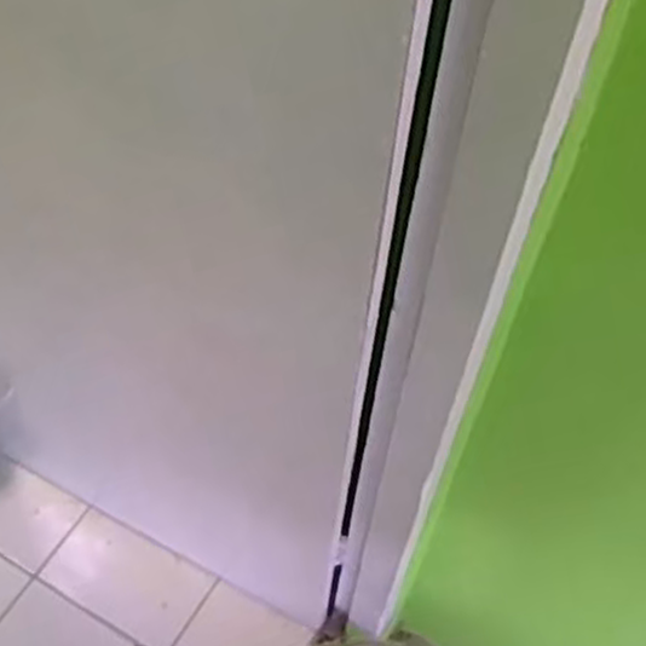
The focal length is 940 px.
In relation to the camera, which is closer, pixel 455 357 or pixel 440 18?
pixel 440 18

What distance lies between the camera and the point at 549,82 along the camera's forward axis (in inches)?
26.94

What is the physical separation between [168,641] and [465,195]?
1.245 metres

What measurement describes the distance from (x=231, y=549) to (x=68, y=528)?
401 mm

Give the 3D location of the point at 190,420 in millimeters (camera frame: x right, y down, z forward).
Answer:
(-232, 171, 1627)

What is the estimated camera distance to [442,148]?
79.8cm

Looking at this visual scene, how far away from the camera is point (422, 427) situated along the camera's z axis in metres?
1.095

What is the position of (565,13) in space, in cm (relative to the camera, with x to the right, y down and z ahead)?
(15.5, -19.7, 64.2)

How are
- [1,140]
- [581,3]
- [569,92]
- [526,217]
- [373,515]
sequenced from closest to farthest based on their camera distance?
1. [581,3]
2. [569,92]
3. [526,217]
4. [1,140]
5. [373,515]

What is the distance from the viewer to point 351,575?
1.577 meters

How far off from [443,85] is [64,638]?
1408 millimetres

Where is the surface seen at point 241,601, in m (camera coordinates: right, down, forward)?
(-0.159, 0.546, 1.791)

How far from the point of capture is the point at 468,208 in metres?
0.816

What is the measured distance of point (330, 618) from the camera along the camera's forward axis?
1.714 m

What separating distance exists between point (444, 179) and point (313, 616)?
112.0cm

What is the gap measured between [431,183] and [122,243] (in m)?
0.562

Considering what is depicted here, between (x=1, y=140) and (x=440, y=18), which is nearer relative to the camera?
(x=440, y=18)

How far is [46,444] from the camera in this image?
1.861 metres

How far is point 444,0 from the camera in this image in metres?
0.697

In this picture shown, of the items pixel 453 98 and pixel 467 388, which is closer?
pixel 453 98

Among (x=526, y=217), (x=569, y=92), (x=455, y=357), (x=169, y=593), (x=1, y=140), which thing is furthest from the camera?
(x=169, y=593)

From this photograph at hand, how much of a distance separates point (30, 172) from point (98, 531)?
908 millimetres

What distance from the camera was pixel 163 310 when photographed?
139.3 cm
